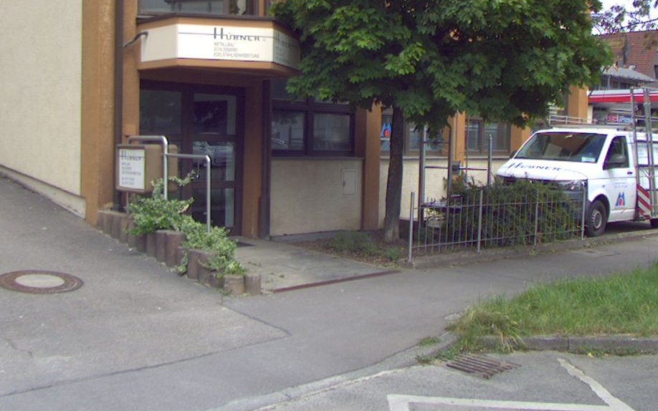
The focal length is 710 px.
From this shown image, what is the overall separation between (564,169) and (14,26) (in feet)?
30.9

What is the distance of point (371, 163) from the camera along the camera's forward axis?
12208mm

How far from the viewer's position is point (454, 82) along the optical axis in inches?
321

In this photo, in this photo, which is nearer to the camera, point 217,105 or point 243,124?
point 243,124

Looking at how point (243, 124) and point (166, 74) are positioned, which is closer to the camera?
point (166, 74)

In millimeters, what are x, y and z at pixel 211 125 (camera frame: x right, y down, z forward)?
(-1938, -1264, 11544)

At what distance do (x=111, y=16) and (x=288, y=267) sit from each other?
3711 mm

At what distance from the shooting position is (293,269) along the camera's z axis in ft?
26.8

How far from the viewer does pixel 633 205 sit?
1380cm

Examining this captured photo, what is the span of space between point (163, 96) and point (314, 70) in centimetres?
390

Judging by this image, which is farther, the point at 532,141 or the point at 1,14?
the point at 532,141

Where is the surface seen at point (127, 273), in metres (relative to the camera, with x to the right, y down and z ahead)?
(-2.03, 0.66, 7.03)

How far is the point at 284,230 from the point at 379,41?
4041mm

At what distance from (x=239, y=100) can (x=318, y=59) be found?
7.05 ft

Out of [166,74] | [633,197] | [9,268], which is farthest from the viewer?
[633,197]

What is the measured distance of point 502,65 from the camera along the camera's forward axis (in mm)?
8550

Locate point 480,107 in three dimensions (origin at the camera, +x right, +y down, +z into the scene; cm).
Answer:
(178, -112, 859)

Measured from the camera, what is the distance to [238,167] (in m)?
10.5

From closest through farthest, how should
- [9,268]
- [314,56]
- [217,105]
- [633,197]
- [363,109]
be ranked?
1. [9,268]
2. [314,56]
3. [217,105]
4. [363,109]
5. [633,197]

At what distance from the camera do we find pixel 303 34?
852 centimetres

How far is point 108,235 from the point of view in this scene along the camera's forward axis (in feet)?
27.5

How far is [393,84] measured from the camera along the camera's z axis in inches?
355

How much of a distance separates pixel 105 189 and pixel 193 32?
221cm
